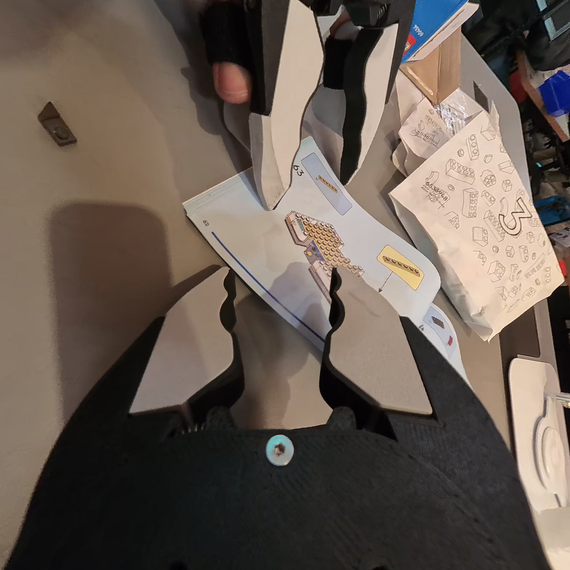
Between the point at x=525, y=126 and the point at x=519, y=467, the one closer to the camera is the point at x=519, y=467.
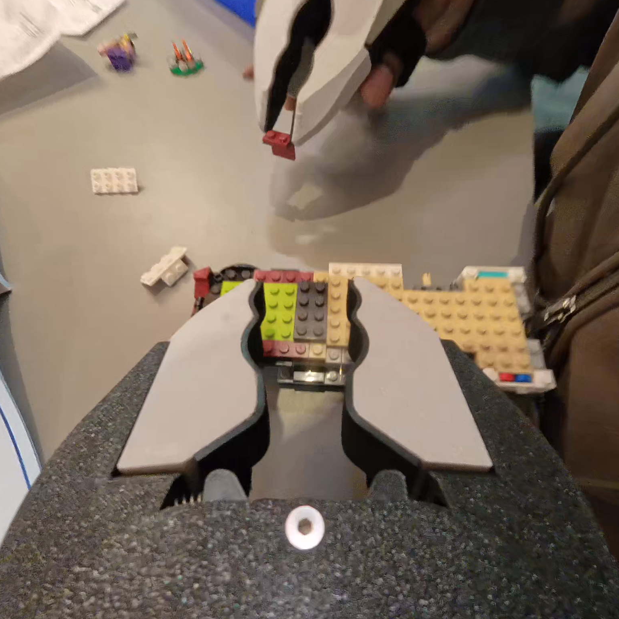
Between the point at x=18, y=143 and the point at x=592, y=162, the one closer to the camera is the point at x=592, y=162.
